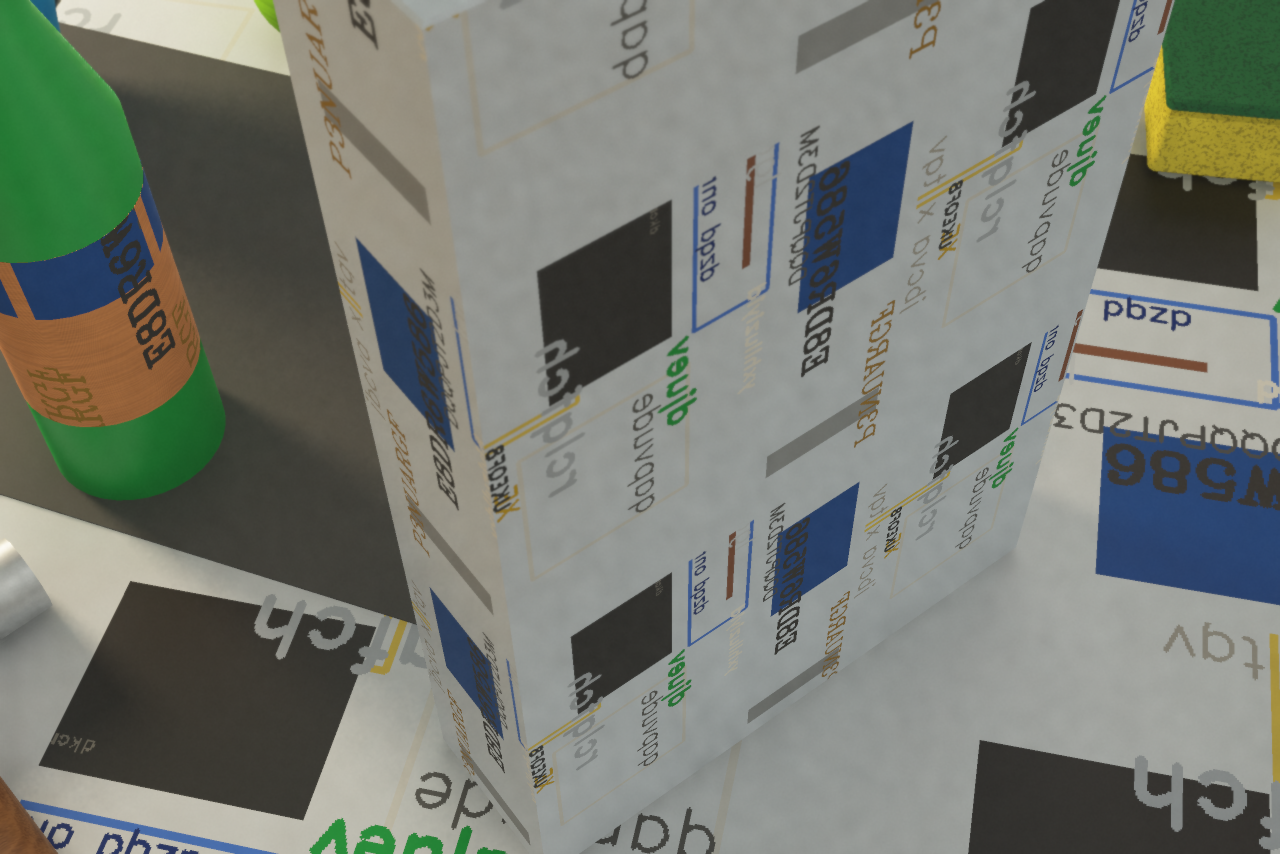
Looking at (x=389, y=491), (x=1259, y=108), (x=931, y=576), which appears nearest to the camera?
(x=389, y=491)

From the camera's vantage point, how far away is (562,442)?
32.7 centimetres

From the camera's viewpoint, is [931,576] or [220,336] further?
[220,336]

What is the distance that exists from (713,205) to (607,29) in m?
0.056

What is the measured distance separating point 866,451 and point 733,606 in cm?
5.4

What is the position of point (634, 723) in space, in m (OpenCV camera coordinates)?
(-0.001, 0.080, 0.436)

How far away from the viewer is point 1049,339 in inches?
17.49

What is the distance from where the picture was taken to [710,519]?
15.27 inches

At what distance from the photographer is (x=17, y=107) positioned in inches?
17.14

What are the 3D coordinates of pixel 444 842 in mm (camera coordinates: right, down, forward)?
(-57, 122, 474)

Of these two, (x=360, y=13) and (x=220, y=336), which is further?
(x=220, y=336)

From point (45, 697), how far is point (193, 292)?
0.174 m

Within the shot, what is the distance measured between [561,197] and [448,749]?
260 mm

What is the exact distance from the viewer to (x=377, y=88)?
0.262 meters

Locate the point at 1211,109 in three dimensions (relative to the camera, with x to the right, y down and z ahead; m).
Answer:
(0.219, -0.122, 0.620)

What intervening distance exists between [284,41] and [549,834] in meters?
0.244

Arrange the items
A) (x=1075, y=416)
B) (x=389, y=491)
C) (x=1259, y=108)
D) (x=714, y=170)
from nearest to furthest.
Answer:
(x=714, y=170) → (x=389, y=491) → (x=1075, y=416) → (x=1259, y=108)

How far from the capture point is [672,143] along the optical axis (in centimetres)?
28.7

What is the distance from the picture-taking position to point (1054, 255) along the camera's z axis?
41.3 cm

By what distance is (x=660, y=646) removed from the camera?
0.416 meters

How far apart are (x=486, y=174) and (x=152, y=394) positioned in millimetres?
293

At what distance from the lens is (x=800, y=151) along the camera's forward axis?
1.028 ft
